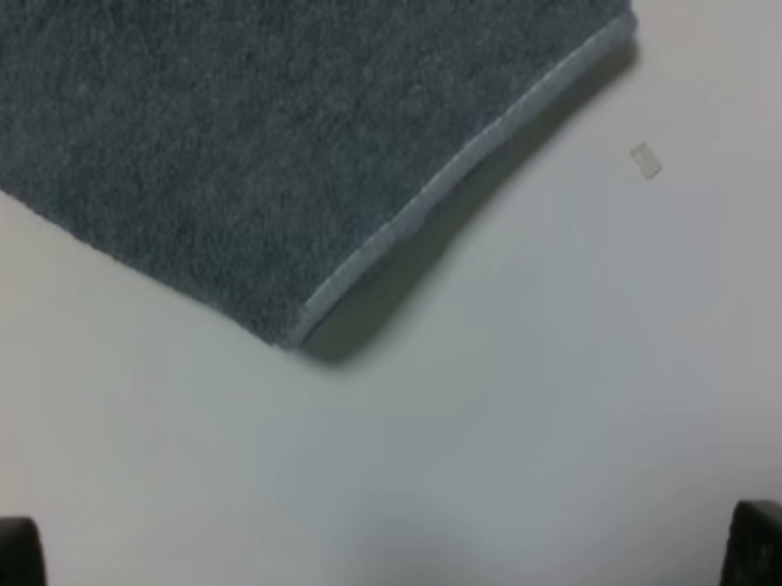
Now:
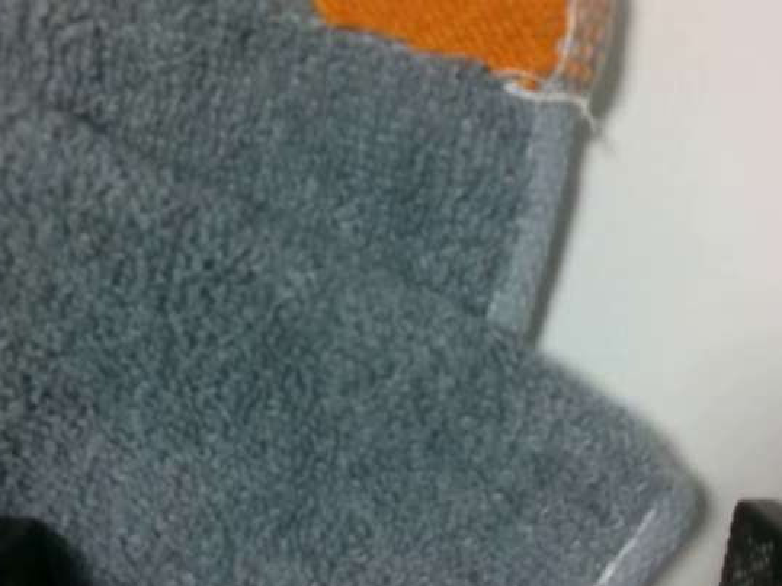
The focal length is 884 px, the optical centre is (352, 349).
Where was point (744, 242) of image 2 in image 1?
out of view
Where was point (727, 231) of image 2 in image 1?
out of view
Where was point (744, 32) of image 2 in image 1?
out of view
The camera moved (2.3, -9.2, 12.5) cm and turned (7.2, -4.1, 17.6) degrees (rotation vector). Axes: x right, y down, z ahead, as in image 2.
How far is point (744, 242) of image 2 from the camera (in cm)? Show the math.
In image 1: out of view, so can't triangulate
Depth by eye ≈ 10.8 cm
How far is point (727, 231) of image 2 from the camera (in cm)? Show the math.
In image 1: out of view, so can't triangulate
Depth by eye ≈ 10.8 cm
